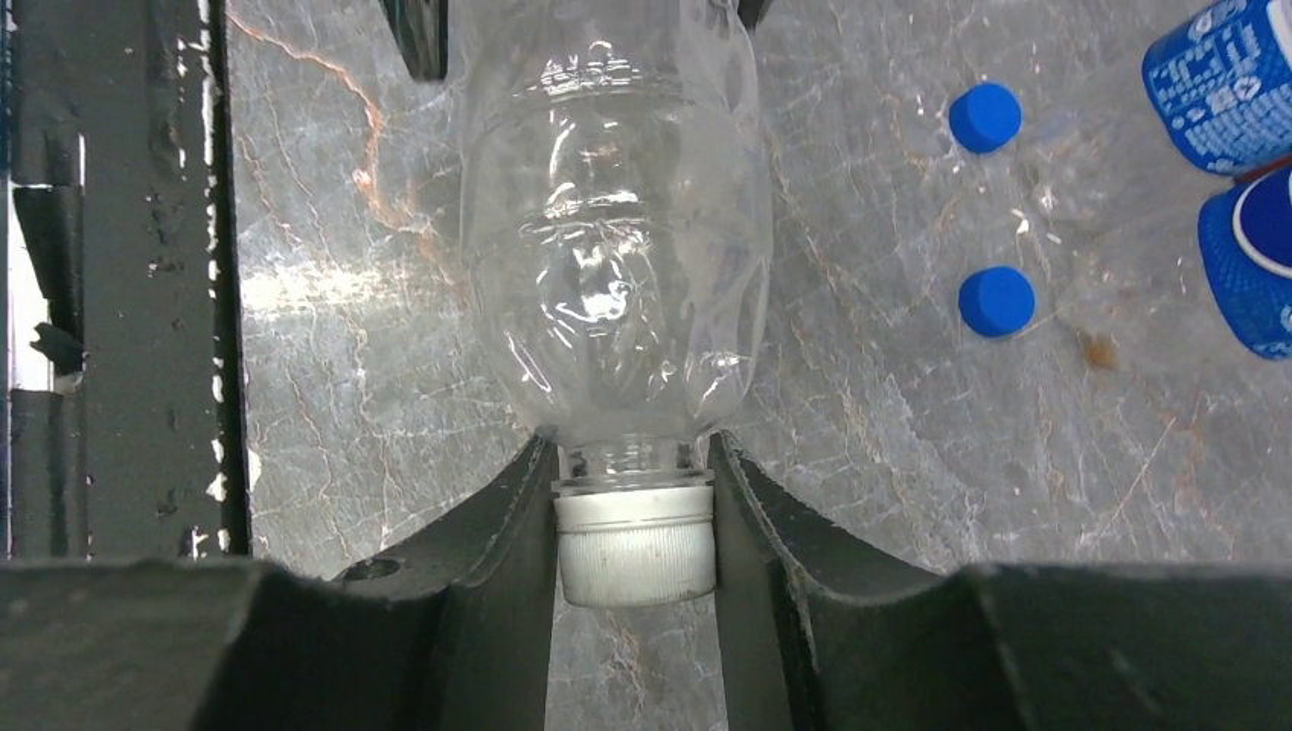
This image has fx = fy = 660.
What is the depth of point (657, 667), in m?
0.24
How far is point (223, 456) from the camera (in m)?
0.22
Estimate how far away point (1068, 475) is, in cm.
29.1
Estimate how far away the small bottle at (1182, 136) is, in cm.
25.0
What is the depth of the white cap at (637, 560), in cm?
12.5
